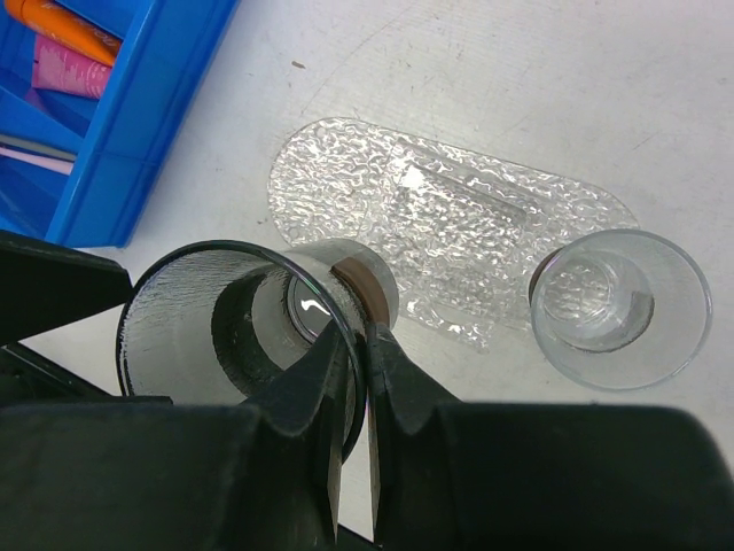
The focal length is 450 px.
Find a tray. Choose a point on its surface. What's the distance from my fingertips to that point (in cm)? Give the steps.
Where the fingertips would meet: at (355, 330), depth ≈ 14.9 cm
Tray: at (459, 218), depth ≈ 34.5 cm
Forward = object depth - fingertip depth = 34.5 - 14.9 = 19.6 cm
Right of the fingertips ≈ 7.5 cm
Down from the fingertips ≈ -6.1 cm
Total distance = √(forward² + right² + down²) = √(19.6² + 7.5² + (-6.1)²) = 21.9 cm
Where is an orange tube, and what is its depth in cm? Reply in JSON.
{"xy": [63, 17], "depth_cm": 37.3}
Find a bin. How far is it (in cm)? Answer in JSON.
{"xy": [149, 115], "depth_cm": 35.5}
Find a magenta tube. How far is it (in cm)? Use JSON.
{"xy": [69, 71], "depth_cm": 38.7}
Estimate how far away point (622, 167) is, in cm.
31.7
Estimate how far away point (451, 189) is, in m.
0.345
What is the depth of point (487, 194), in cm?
33.9
